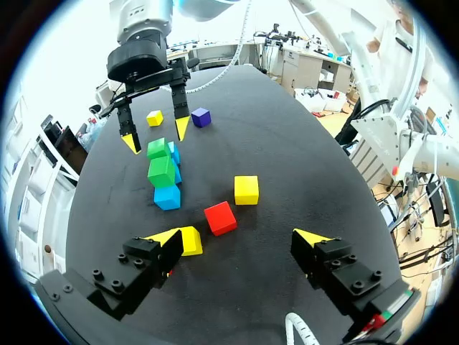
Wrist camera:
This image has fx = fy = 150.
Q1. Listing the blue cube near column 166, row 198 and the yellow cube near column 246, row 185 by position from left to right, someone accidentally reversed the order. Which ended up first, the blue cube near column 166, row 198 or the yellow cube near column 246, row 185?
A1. the yellow cube

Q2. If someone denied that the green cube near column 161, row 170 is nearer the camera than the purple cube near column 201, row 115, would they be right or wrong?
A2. wrong

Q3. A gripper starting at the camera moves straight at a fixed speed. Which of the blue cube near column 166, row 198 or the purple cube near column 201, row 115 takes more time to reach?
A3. the purple cube

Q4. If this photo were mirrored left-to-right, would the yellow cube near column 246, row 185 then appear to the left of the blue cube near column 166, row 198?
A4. yes

